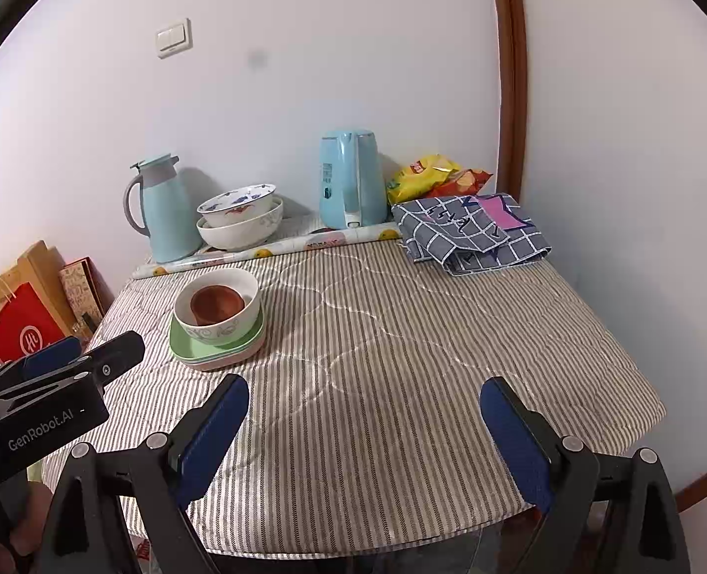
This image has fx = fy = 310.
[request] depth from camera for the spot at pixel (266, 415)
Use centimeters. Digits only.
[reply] 31.4
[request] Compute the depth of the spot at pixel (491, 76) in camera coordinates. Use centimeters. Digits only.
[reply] 59.1
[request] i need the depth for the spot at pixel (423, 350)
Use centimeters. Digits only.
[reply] 37.2
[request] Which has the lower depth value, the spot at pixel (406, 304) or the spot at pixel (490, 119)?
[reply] spot at pixel (406, 304)
